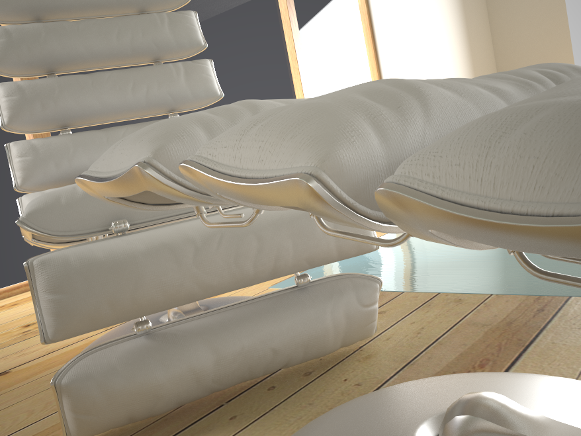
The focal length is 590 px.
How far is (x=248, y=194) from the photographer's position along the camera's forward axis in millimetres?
343

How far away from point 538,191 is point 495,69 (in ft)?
20.9

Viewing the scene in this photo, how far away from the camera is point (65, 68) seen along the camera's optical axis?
1502mm

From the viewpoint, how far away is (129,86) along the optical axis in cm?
148

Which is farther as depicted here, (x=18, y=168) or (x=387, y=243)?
(x=18, y=168)

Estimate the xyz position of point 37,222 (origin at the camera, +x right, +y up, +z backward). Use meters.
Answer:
(-0.38, -0.01, -0.88)

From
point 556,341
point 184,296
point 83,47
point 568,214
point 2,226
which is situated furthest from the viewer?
point 2,226

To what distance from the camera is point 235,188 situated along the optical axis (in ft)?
1.14

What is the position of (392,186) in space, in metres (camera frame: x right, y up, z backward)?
(0.05, 0.01, -0.26)

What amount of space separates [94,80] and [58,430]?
0.85 m

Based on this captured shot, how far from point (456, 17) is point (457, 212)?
570 centimetres

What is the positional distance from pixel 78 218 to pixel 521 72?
0.66m

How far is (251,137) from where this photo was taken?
0.35m

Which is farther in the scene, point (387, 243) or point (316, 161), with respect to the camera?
point (387, 243)

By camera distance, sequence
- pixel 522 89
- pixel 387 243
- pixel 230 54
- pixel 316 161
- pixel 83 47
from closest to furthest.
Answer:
1. pixel 316 161
2. pixel 387 243
3. pixel 522 89
4. pixel 83 47
5. pixel 230 54

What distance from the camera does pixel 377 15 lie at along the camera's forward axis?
4495 millimetres

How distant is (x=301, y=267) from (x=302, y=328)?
0.10 m

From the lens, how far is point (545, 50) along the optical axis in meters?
5.74

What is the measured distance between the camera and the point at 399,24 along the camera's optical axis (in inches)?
182

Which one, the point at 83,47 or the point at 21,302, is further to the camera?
the point at 21,302

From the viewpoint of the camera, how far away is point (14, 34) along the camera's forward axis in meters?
1.42

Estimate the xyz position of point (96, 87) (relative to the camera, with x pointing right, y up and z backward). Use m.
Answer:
(-0.48, 0.33, -1.45)

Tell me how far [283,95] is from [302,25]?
1.85ft
